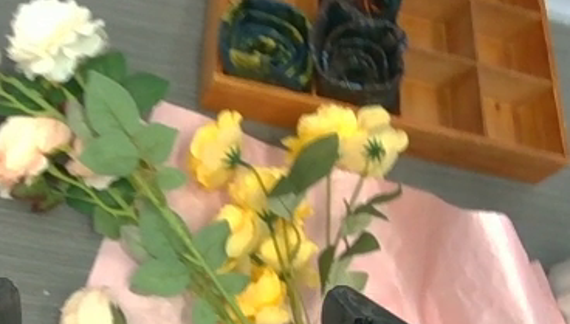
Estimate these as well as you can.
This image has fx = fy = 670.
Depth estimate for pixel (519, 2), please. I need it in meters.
0.766 m.
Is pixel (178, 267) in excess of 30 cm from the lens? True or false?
True.
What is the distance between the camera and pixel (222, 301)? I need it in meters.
0.489 m.
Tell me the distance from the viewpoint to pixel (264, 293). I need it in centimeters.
49.1 cm.
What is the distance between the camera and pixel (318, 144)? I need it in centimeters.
51.4 cm.
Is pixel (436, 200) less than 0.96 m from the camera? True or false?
True.
